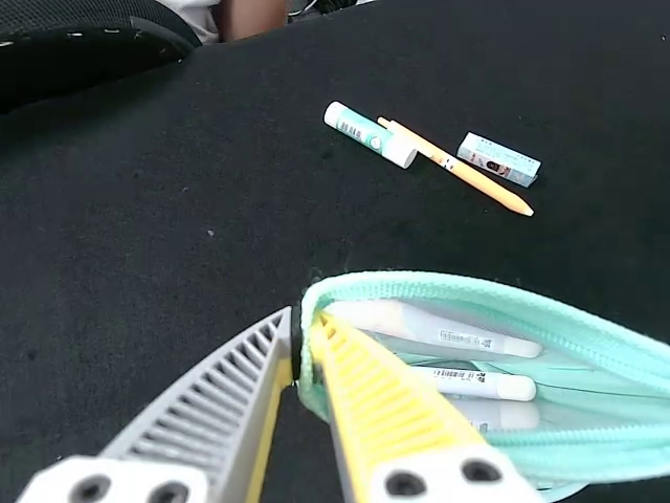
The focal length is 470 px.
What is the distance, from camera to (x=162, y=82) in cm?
35.1

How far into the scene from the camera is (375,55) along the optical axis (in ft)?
1.152

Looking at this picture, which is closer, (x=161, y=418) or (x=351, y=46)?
(x=161, y=418)

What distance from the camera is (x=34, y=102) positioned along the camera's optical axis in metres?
0.350

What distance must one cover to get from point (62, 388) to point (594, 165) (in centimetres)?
36.5

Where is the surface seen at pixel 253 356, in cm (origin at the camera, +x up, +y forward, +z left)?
(-2.6, 11.2, 1.6)

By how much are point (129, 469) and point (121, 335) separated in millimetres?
242

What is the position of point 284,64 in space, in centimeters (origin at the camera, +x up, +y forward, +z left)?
(13.3, 35.2, 2.9)

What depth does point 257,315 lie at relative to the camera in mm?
295

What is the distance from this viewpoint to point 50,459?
27.4cm

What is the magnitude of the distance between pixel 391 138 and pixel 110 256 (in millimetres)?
199

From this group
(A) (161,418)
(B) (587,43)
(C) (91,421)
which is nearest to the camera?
(A) (161,418)

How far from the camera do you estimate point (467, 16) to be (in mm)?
358

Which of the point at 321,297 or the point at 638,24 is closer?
the point at 321,297

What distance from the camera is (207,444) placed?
3.32 inches

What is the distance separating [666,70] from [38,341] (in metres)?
0.462

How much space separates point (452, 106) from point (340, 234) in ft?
0.404

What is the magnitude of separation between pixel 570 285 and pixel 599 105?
13.3cm

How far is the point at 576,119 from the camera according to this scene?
12.93 inches

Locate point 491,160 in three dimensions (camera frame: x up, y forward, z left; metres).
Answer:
(0.056, 0.317, -0.111)

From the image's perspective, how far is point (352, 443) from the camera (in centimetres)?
8.8

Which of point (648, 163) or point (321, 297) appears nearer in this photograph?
point (321, 297)

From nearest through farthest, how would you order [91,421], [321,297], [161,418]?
[161,418], [321,297], [91,421]
